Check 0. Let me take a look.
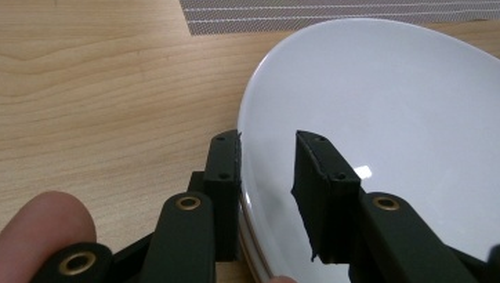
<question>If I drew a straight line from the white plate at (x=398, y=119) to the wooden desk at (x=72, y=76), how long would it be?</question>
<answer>About 0.185 m.</answer>
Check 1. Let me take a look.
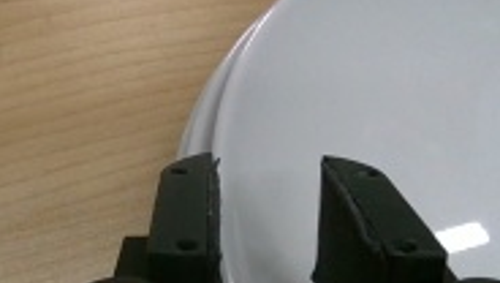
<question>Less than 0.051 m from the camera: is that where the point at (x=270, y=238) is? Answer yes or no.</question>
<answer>No</answer>
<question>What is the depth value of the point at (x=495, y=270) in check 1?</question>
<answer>0.150 m or so.</answer>
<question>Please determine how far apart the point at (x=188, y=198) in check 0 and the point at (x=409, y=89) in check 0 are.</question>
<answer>About 0.171 m apart.</answer>
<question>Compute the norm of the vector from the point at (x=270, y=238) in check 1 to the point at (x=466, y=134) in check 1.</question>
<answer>Just about 0.084 m.</answer>
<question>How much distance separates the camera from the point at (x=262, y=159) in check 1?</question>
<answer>About 0.132 m.</answer>
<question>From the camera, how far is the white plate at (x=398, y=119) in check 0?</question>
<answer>Its depth is about 0.181 m.</answer>
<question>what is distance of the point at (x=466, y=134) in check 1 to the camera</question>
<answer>Depth: 0.177 m.</answer>
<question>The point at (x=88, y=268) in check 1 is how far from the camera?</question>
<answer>I'd estimate 0.130 m.</answer>
